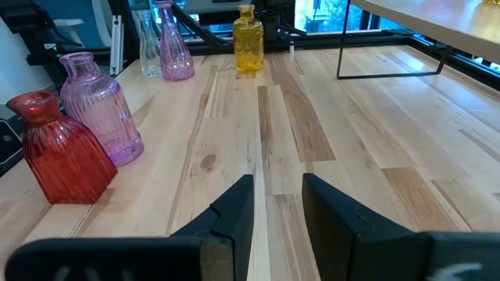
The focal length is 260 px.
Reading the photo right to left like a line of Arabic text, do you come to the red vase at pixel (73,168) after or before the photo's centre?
after
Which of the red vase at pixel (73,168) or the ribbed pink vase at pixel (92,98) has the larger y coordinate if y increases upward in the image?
the ribbed pink vase
